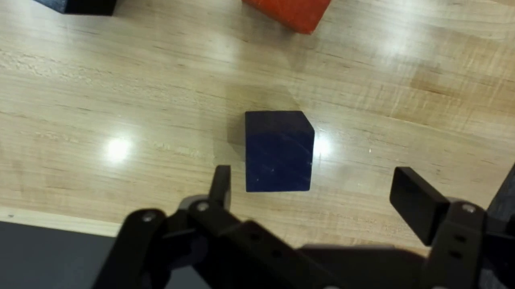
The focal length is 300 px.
Q: Quick check: the blue cube wider than 2 cm? Answer yes or no.
A: yes
